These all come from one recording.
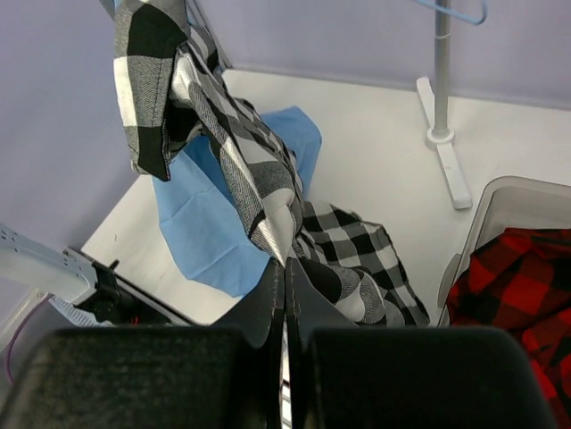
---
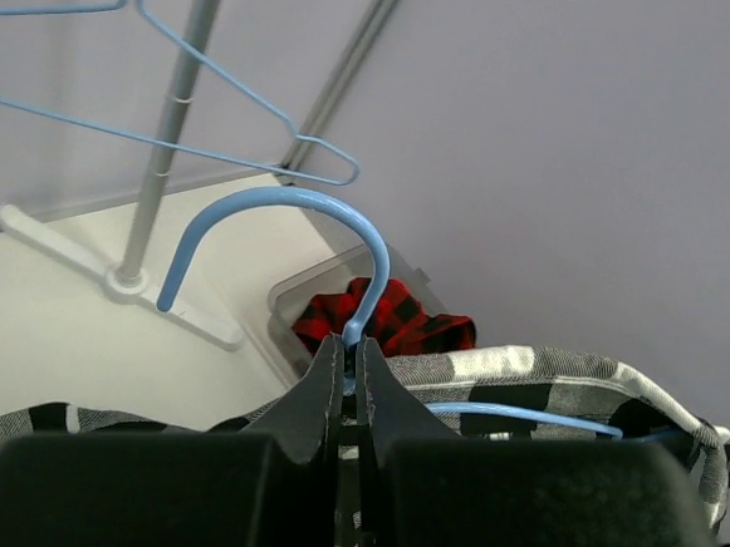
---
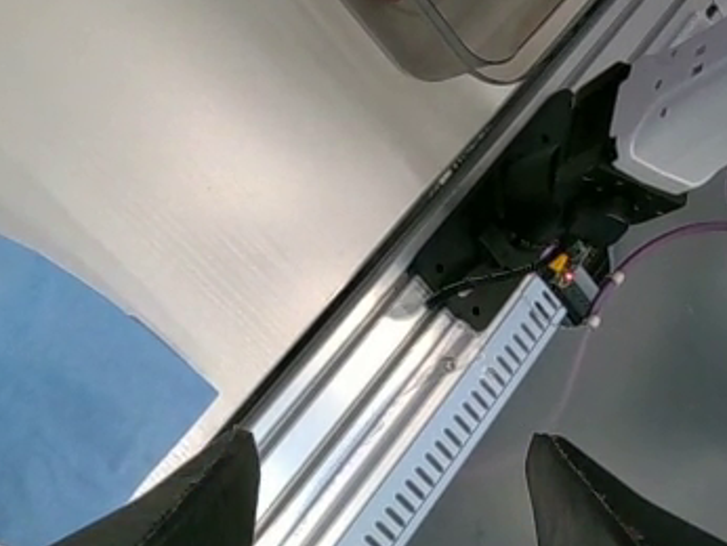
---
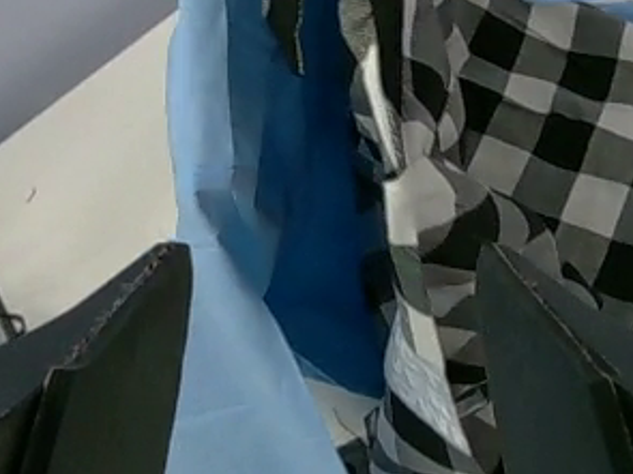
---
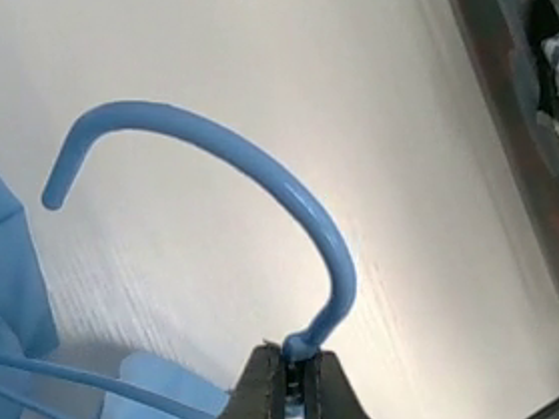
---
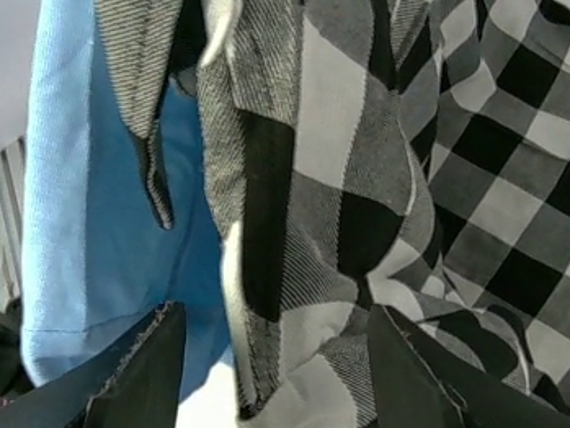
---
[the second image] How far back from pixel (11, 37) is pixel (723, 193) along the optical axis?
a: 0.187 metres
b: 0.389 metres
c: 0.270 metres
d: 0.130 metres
d
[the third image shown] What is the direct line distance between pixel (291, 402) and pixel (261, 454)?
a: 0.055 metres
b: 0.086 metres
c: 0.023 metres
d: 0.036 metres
d
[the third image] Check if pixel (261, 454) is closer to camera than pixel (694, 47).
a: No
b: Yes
a
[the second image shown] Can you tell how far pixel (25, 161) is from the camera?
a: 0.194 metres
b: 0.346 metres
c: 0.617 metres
c
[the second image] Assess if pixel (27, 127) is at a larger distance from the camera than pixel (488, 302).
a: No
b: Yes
a
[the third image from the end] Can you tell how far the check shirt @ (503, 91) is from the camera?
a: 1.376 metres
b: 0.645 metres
b
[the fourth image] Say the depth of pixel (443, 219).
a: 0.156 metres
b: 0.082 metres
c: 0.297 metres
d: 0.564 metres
c
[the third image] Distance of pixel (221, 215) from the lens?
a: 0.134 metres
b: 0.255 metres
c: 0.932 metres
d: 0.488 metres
d
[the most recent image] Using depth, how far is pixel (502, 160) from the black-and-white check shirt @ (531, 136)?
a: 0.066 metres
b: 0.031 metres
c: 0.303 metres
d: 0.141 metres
b
